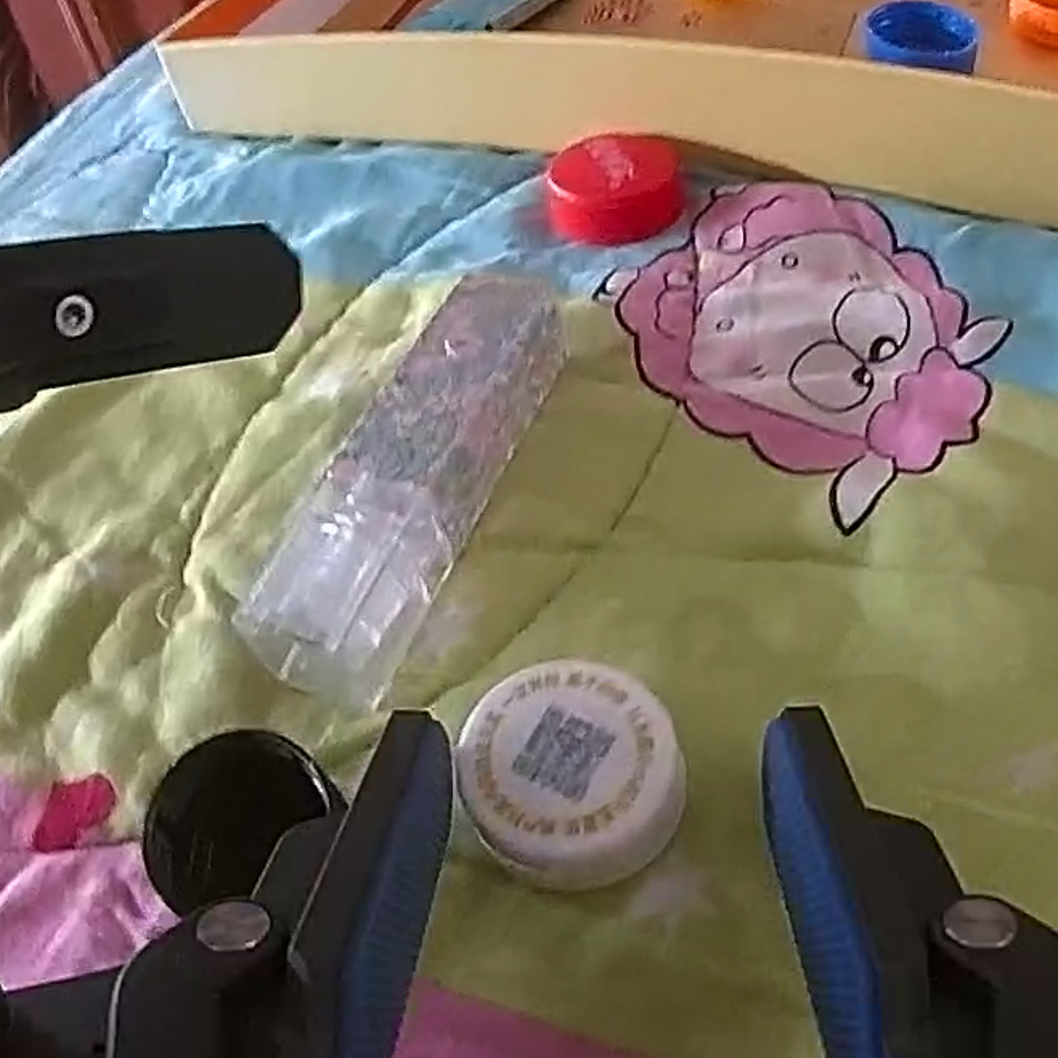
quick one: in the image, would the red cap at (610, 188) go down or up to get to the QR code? down
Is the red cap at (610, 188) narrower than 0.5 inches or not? No
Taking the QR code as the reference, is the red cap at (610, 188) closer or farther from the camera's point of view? farther
